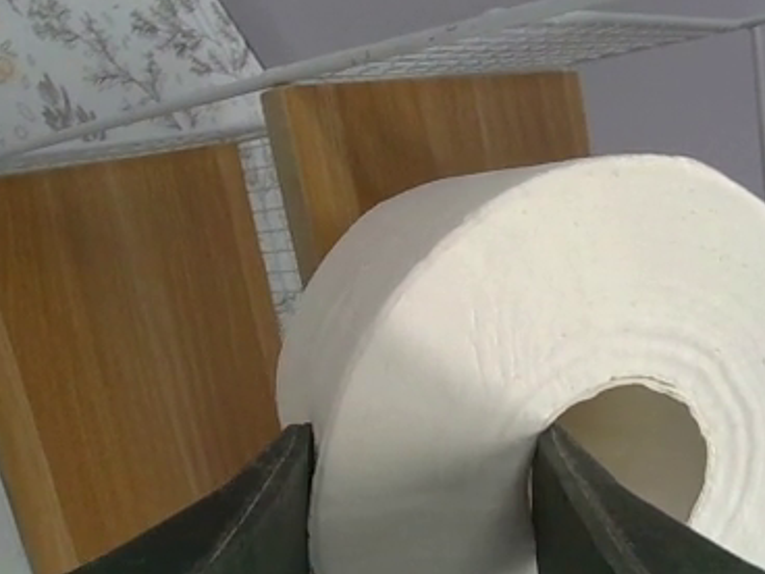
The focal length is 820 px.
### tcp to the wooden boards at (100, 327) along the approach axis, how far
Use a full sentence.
For the fingertips to be even with the wooden boards at (100, 327), the arm must advance 195 millimeters.

